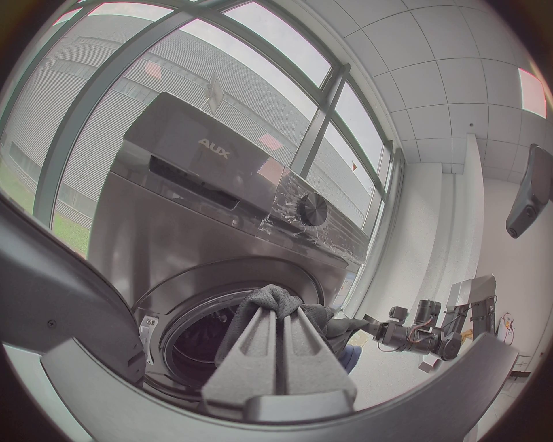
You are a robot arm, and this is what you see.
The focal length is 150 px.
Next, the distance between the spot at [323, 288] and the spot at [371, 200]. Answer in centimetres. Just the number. 212.5
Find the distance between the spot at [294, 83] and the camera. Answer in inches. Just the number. 41.1
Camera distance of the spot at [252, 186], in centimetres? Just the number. 19.7
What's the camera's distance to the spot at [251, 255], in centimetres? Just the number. 22.6
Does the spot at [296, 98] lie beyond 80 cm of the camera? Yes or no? yes
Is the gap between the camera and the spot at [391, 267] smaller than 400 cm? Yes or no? yes
